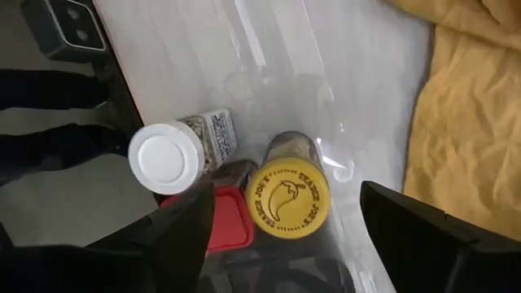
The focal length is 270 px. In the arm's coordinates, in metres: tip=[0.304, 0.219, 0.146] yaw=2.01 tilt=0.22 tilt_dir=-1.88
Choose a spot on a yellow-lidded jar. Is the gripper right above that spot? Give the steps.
Yellow-lidded jar: at (286, 195)
Spot straight below the gripper: (297, 162)
Offset right in the picture ≈ -0.004 m
Offset up in the picture ≈ -0.019 m
Picture right, in the arm's axes = (cos(yaw), sin(yaw)) = (cos(2.01), sin(2.01)) = (-0.425, 0.905)
Picture up, in the arm's axes = (-sin(yaw), cos(yaw)) = (-0.905, -0.425)
Move = offset right × picture right + offset up × picture up = -0.004 × (-0.425, 0.905) + (-0.019) × (-0.905, -0.425) = (0.019, 0.004) m
Goal = tip + move = (0.304, 0.219) + (0.019, 0.004) = (0.323, 0.223) m
Distance to move = √(0.019² + 0.004²) = 0.019 m
Lined up (within 0.02 m)? 0.019 < 0.02, so yes
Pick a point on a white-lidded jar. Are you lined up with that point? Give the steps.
White-lidded jar: at (166, 156)
Spot straight below the gripper: (297, 162)
Offset right in the picture ≈ -0.077 m
Offset up in the picture ≈ 0.002 m
Picture right, in the arm's axes = (cos(yaw), sin(yaw)) = (cos(2.01), sin(2.01)) = (-0.425, 0.905)
Picture up, in the arm's axes = (-sin(yaw), cos(yaw)) = (-0.905, -0.425)
Move = offset right × picture right + offset up × picture up = -0.077 × (-0.425, 0.905) + 0.002 × (-0.905, -0.425) = (0.031, -0.071) m
Goal = tip + move = (0.304, 0.219) + (0.031, -0.071) = (0.335, 0.148) m
Distance to move = √(0.031² + (-0.071)²) = 0.077 m
Lined up (within 0.02 m)? 0.077 ≥ 0.02, so no
